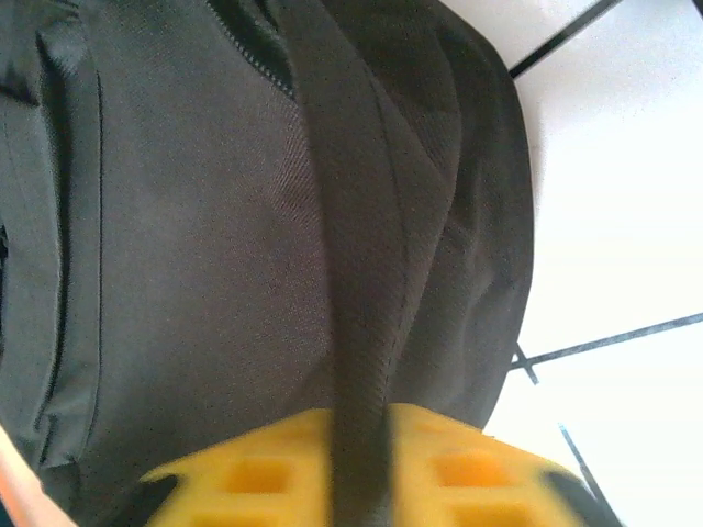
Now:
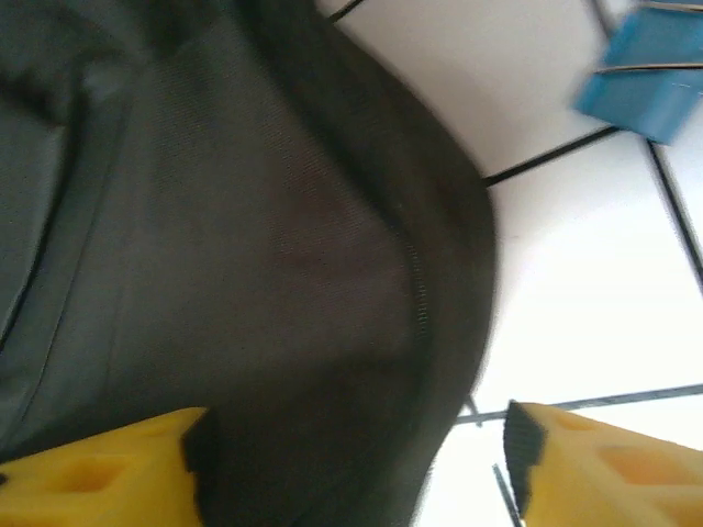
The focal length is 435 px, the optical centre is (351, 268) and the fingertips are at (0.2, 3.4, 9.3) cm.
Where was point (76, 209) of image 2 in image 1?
[85, 188]
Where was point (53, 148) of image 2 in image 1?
[39, 131]
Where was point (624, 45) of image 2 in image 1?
out of view
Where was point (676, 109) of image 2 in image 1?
out of view
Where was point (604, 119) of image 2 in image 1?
out of view
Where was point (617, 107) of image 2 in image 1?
out of view
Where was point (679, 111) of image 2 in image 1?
out of view
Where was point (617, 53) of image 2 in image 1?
out of view
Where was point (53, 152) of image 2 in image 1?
[41, 134]
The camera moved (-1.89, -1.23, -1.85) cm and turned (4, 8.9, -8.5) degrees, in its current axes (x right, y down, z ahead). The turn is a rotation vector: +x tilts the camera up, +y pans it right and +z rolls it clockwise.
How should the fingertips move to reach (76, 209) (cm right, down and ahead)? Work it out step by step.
Match in image 1: (85, 188)
Lens distortion: small
Corrected for the turn = (85, 188) rotated by (-4, -8.9, 8.5) degrees = (2, 164)
Shift in x = 2 − 76 = -74 px
Pixels from centre = 2 − 351 = -349 px
Depth = (focal length × move right − pixels from centre × move ahead) / shift = (435 × (-1.89) − (-349) × (-1.85)) / (-74) = (-822.15 − 645.65) / (-74) = -1467.8 / (-74) = 19.8 cm
Right of the camera = (x − centre x) × depth / focal length = (76 − 351) × 19.8 / 435 = -12.5 cm
Down from the camera = (y − centre y) × depth / focal length = (209 − 268) × 19.8 / 435 = -2.7 cm
From the fingertips = (right, down, depth) − fingertips = (-12.5, -2.7, 19.8) − (0.2, 3.4, 9.3) = (-12.7, -6.1, 10.5) cm
Would closing now pinch that exact spot? no
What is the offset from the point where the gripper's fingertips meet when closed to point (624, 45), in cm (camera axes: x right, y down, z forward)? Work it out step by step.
Match in image 1: out of view, so can't triangulate
Estimated depth ≈ 14.0 cm
Right of the camera ≈ 8.9 cm
Down from the camera ≈ -7.3 cm
From the fingertips = (right, down, depth) − fingertips = (8.9, -7.3, 14.0) − (0.2, 3.4, 9.3) = (8.7, -10.7, 4.7) cm
Would closing now pinch that exact spot? no
